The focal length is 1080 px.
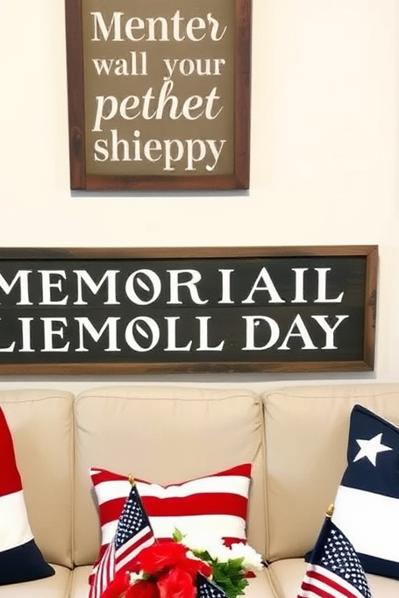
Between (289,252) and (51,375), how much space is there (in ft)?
2.62

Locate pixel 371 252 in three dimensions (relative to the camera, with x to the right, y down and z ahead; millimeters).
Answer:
(505, -134, 3230)

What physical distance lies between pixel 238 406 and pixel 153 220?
61 cm

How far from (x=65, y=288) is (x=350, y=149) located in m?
0.92

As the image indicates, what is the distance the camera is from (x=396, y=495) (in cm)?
275

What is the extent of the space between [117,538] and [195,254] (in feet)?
4.50

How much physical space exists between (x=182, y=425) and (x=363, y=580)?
3.69 ft

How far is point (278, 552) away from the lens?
3.00m

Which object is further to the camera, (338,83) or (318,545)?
(338,83)

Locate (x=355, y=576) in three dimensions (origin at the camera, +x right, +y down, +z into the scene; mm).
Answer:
(286, 506, 1932)

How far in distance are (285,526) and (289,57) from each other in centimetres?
134

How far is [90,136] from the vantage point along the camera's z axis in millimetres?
3163

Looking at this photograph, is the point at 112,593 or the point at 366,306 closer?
the point at 112,593

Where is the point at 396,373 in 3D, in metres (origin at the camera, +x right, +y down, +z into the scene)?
(0.60, 0.23, 3.30)

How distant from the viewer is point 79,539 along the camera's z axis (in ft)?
9.69

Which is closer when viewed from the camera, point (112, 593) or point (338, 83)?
point (112, 593)

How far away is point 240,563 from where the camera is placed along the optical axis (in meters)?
1.87

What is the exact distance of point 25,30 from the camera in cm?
314

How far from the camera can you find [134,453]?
117 inches

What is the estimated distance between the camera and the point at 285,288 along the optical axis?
3235 mm

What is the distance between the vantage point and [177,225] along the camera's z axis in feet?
10.6
